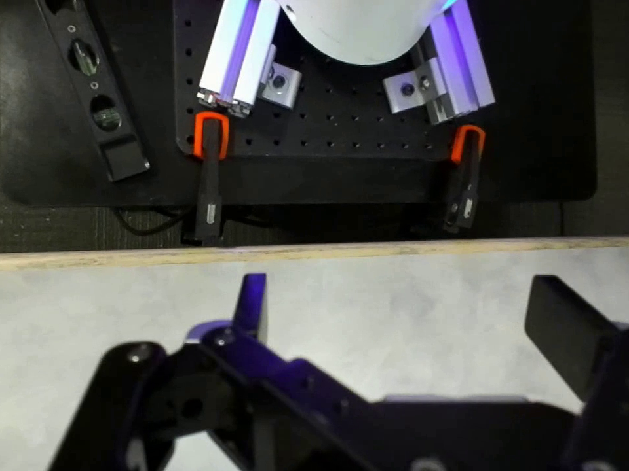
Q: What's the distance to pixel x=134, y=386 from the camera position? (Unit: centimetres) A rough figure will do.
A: Looks like 10 centimetres.
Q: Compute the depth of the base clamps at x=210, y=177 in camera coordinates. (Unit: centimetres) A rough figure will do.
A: It's 39 centimetres away.
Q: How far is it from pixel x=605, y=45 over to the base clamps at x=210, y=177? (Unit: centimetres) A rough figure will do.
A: roughly 160 centimetres
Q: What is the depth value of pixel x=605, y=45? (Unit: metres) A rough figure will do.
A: I'd say 1.52 metres.
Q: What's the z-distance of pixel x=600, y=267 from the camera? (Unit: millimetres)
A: Estimated at 525 millimetres.
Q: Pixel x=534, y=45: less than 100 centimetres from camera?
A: yes
